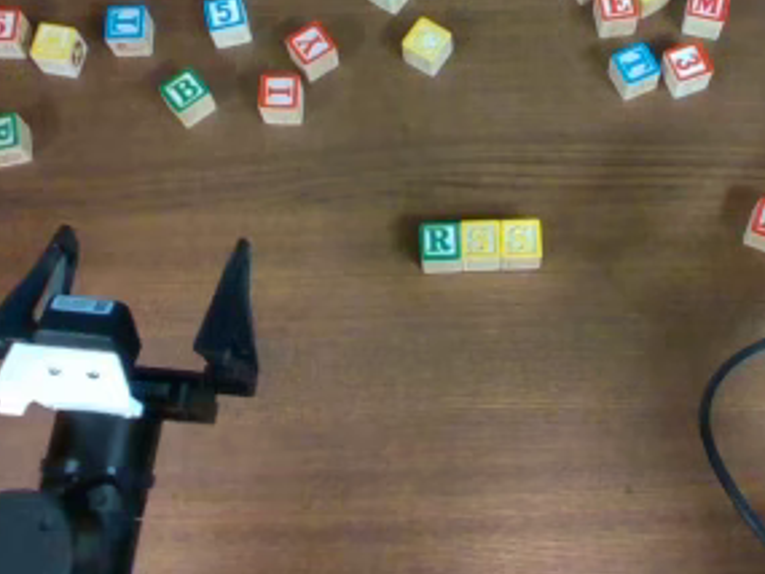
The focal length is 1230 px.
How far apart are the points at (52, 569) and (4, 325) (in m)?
0.162
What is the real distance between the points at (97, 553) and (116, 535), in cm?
4.6
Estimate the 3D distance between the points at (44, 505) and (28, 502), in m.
0.008
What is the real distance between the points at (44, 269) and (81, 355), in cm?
6.6
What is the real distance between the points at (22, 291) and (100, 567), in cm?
16.8
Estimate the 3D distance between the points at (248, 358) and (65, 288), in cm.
11.9
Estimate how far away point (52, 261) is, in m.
0.704
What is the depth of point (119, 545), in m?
0.640
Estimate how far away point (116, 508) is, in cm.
64.3
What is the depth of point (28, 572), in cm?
55.6
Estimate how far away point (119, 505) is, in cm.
64.4
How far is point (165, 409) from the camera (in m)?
0.665
